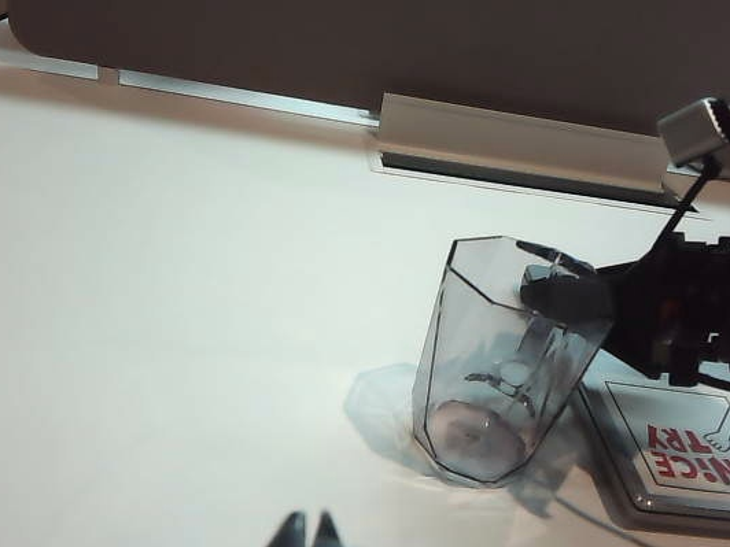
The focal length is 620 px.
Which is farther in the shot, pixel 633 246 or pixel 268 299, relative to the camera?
pixel 633 246

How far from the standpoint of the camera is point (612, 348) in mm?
319

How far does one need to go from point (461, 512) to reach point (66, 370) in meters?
0.213

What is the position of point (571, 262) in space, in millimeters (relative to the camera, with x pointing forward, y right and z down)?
(308, 102, -5)

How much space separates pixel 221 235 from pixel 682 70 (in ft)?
1.905

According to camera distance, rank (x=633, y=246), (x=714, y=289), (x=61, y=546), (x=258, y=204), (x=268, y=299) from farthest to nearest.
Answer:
(x=633, y=246) > (x=258, y=204) > (x=268, y=299) > (x=714, y=289) > (x=61, y=546)

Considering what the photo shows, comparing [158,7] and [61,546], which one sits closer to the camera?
[61,546]

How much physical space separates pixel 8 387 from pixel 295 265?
0.204 m

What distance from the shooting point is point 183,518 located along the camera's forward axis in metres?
0.263

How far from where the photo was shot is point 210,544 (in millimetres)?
254

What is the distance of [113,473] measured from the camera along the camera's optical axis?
0.276 metres

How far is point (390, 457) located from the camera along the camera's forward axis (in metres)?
0.312

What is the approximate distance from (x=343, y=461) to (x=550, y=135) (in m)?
0.569

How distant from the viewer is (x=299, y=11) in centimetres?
68.9

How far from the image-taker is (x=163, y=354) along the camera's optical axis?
0.350 meters

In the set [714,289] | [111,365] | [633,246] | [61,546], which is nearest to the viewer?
[61,546]

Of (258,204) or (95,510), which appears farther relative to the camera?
(258,204)

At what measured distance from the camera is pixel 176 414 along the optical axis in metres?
0.313

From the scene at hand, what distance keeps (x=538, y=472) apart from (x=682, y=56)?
23.73 inches

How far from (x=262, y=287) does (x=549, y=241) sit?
0.935 feet

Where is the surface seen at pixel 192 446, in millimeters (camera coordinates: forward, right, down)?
(297, -82, 83)

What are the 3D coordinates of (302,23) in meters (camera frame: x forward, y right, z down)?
(0.696, -0.069, -0.275)

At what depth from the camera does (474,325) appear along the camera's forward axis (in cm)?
28.0
